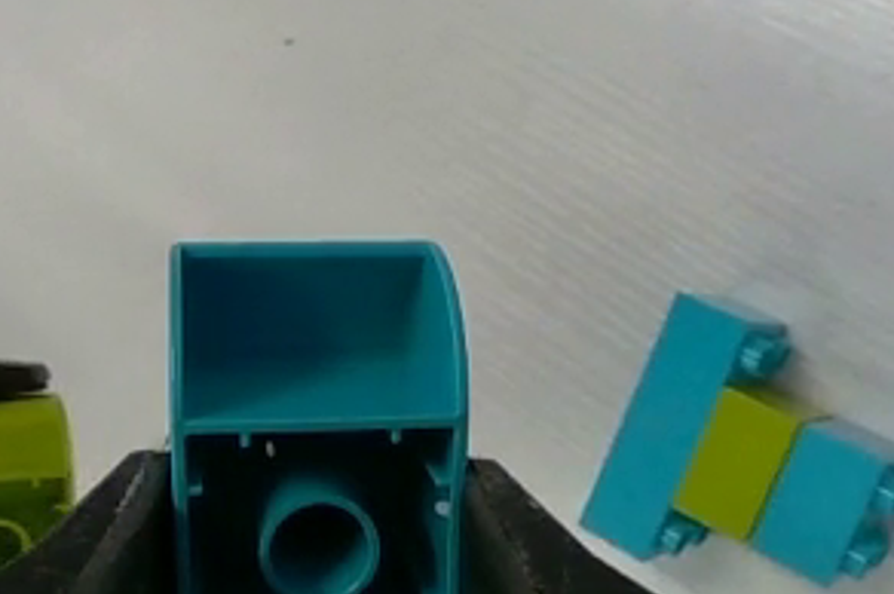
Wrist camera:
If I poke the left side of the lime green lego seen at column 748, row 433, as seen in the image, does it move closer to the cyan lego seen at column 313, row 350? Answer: no
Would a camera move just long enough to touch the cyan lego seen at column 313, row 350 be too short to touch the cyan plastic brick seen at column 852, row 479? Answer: yes
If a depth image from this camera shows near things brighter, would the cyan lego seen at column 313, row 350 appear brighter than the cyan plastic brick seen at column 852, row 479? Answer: yes
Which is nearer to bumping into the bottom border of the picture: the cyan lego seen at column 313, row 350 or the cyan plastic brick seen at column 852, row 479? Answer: the cyan plastic brick
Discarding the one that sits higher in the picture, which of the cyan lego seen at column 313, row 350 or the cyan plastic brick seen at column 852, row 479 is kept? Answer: the cyan plastic brick
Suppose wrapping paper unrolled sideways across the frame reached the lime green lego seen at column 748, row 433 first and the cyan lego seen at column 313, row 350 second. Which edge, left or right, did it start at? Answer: right
